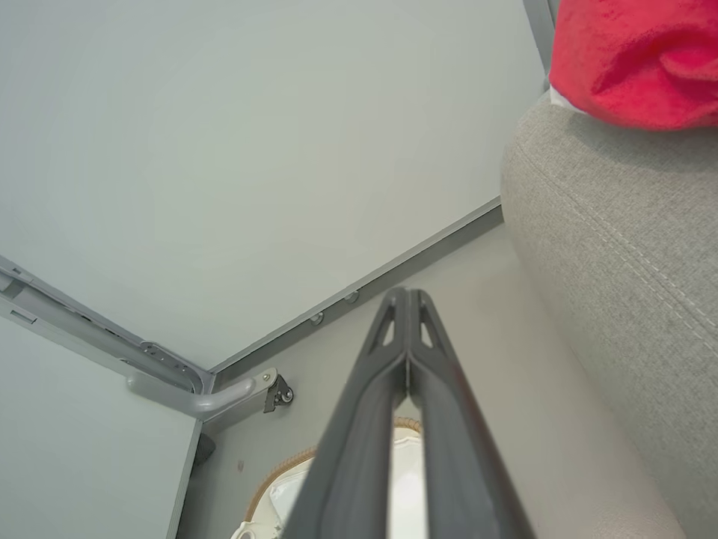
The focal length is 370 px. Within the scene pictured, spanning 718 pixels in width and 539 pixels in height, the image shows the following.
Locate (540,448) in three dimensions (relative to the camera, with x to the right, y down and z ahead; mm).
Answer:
(232, 230, 447)

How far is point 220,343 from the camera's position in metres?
0.868

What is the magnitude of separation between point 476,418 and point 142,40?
0.633 metres

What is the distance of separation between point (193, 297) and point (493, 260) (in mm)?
609

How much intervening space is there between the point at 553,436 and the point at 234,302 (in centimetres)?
63.5

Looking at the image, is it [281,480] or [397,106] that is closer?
[281,480]

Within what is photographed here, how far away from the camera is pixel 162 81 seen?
0.537 m

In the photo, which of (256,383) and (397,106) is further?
(256,383)

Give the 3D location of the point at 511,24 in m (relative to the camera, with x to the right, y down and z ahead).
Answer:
(0.225, -0.362, 0.512)

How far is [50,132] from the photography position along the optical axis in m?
0.564

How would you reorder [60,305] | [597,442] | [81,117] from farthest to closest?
1. [60,305]
2. [81,117]
3. [597,442]

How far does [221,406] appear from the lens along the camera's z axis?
0.789 meters

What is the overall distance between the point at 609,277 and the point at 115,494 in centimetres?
77.1

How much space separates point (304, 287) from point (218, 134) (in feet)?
1.097

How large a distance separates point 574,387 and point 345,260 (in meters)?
0.461

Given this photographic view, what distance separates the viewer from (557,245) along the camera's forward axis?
0.263 meters

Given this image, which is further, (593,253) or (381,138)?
(381,138)

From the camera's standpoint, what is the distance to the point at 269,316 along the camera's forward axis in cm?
83.1

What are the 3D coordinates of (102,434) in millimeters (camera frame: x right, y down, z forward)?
(-432, 278, 645)

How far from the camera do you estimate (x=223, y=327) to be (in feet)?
2.753

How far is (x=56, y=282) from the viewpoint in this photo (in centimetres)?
73.0

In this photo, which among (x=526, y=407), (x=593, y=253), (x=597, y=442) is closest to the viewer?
(x=593, y=253)

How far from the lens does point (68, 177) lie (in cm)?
60.8
